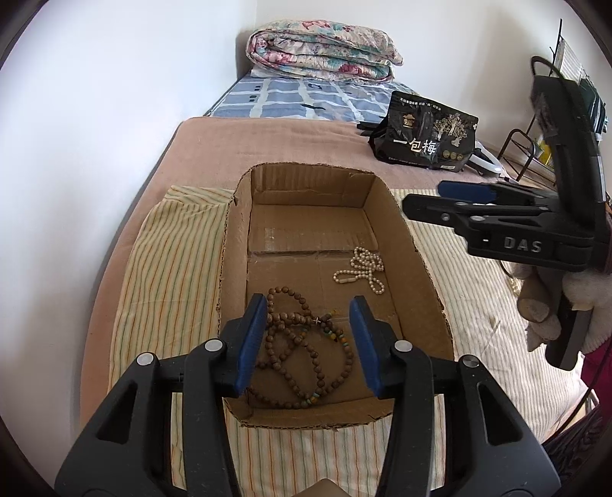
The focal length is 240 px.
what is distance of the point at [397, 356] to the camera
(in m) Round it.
Looks like 0.07 m.
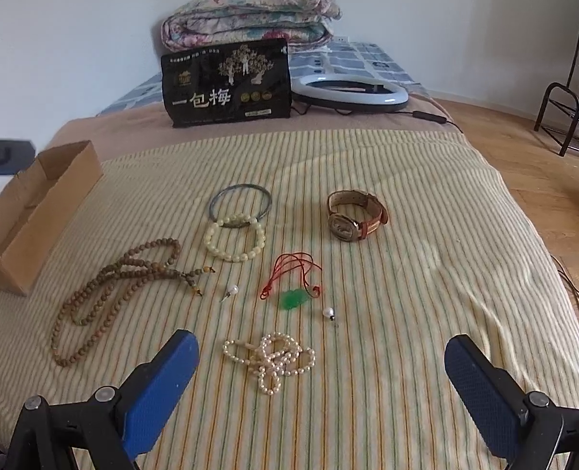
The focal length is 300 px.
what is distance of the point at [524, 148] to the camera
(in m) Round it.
Looks like 1.14 m.
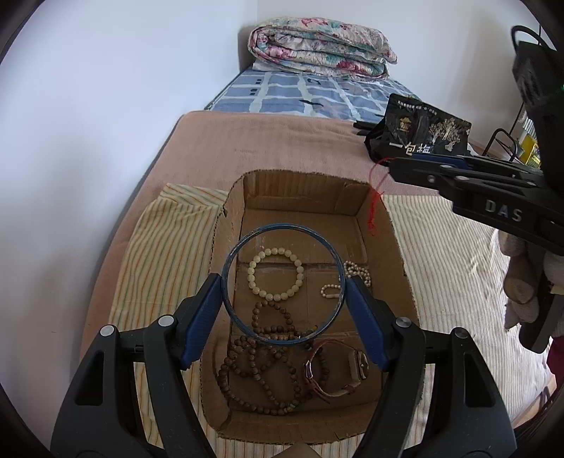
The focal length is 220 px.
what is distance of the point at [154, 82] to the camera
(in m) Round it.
Looks like 0.30 m.
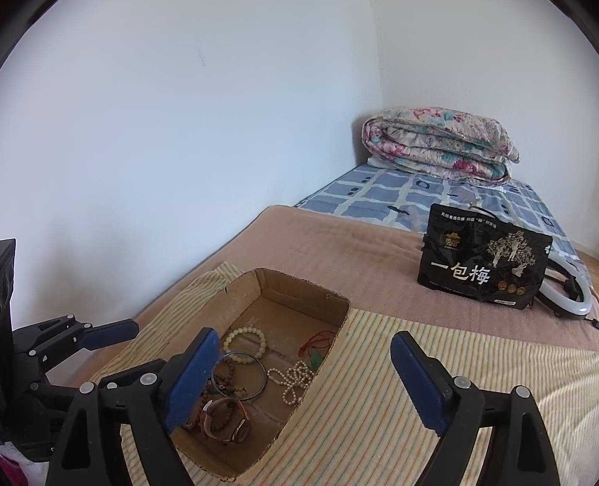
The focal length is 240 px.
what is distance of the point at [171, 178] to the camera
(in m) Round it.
Looks like 0.42 m.
